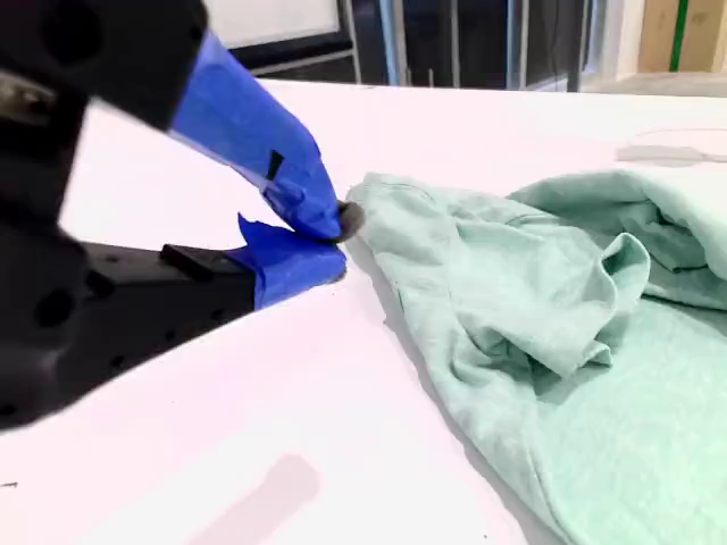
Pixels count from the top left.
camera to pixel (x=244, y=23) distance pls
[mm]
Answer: 1425
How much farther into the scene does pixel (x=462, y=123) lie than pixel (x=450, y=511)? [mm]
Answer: 410
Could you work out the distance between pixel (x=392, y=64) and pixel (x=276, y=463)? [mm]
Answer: 1926
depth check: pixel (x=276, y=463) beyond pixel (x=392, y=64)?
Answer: No
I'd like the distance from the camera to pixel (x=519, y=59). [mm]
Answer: 2022
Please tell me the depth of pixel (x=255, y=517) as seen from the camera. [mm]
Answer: 130
